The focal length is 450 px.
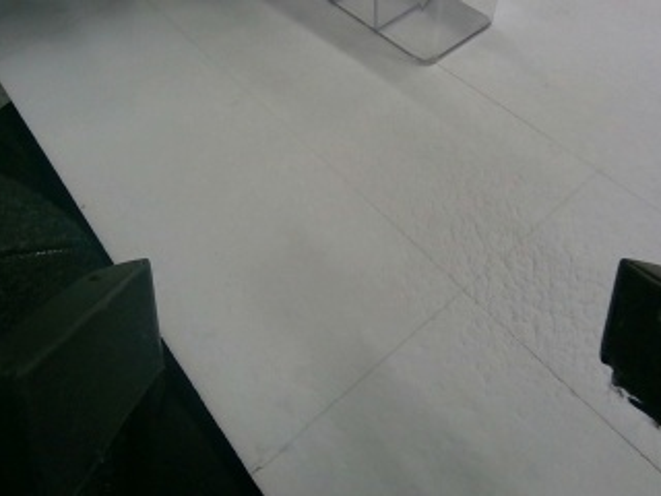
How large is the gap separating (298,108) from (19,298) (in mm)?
161

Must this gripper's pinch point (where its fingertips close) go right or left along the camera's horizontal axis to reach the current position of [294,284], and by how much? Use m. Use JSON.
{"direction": "left", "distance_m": 0.026}

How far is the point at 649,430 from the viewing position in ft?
0.513

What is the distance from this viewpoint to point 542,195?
0.207 meters

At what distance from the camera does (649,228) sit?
7.63 inches

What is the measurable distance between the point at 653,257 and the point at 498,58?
0.136m

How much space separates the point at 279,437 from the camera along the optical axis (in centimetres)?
16.7

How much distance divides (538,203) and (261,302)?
0.133 m

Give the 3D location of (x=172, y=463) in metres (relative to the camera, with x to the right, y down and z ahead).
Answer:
(-0.058, 0.080, 0.166)

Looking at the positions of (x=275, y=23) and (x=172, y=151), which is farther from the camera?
(x=275, y=23)

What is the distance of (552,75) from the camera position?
243 mm

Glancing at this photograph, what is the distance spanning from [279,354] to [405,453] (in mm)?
61

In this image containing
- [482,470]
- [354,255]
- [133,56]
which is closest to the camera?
[482,470]

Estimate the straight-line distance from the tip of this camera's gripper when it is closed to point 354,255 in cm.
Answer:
8.8

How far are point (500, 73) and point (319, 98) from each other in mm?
102

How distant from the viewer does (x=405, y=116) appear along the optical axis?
0.238 meters

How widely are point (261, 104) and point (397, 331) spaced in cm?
14.9

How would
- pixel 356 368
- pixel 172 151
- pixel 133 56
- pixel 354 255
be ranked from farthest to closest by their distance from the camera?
pixel 133 56 → pixel 172 151 → pixel 354 255 → pixel 356 368

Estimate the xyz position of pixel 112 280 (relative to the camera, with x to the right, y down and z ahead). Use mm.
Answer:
(-38, 6, 79)

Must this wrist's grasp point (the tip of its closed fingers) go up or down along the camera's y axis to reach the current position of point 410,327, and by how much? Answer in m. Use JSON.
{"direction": "down", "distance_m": 0.026}

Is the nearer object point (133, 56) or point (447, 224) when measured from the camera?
point (447, 224)

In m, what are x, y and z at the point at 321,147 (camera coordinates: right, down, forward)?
(-0.005, -0.052, 0.232)

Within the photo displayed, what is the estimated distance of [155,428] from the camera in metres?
0.172

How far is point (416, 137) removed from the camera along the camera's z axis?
0.230 meters

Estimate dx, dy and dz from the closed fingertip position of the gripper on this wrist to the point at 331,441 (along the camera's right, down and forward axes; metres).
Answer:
(-0.010, 0.065, 0.053)

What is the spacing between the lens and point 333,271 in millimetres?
198

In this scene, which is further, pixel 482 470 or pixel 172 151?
pixel 172 151
